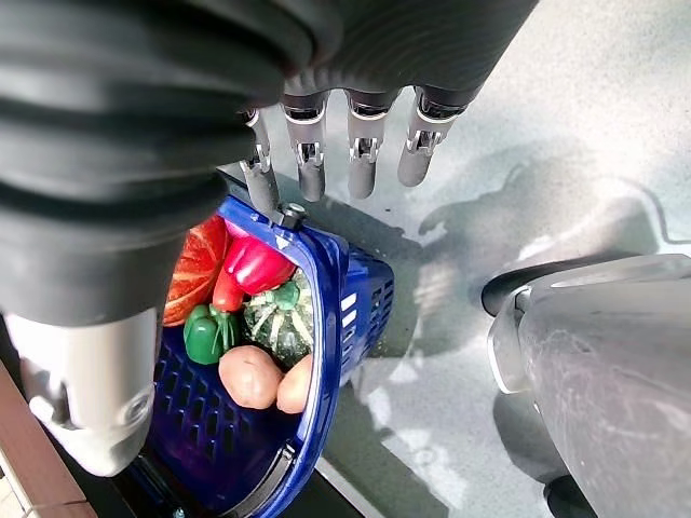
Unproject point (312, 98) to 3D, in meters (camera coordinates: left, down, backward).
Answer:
(0.004, -0.064, -0.123)

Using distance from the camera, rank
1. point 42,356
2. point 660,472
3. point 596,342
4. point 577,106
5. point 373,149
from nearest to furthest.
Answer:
point 42,356, point 660,472, point 596,342, point 373,149, point 577,106

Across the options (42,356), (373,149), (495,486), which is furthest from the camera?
(495,486)

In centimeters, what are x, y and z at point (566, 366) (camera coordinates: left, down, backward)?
(-9.3, 3.4, -13.2)

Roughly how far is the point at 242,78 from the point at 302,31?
0.57 inches

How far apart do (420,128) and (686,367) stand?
12.0 cm

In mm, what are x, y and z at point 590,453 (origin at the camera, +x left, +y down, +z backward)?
(-86, 56, -111)

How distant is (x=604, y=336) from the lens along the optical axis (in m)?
0.120

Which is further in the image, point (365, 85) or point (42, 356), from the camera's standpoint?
point (365, 85)

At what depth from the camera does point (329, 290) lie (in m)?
0.262

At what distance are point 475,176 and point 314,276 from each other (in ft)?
1.402

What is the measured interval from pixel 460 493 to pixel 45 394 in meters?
0.722

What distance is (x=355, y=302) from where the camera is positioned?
1.168 ft

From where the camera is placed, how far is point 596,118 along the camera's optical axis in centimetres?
48.7

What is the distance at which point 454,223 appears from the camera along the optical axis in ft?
1.895

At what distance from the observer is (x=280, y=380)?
1.556 feet

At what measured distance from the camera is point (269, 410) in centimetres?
47.6

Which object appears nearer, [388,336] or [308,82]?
[308,82]

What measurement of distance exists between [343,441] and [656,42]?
80.9 cm

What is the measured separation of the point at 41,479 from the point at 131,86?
401 mm

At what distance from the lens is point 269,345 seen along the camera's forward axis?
50.0 cm

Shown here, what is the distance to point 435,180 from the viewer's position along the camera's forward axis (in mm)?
586

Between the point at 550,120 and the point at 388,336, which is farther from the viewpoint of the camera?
the point at 388,336
